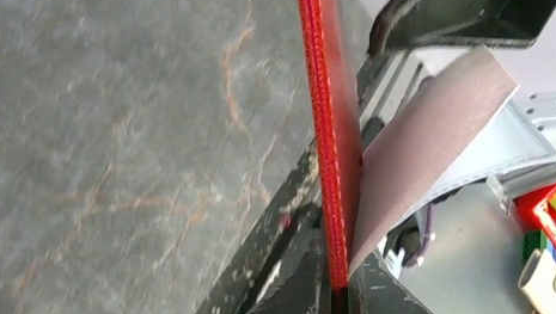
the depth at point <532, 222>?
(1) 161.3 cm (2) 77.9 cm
(2)
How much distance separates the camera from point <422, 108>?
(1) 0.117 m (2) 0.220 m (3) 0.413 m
(1)
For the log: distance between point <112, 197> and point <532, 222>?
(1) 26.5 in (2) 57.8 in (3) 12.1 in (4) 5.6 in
(1)
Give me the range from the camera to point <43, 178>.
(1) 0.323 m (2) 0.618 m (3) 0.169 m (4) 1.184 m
(1)
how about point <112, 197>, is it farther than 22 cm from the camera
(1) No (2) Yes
(2)
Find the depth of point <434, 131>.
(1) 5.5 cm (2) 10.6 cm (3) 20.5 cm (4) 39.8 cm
(2)
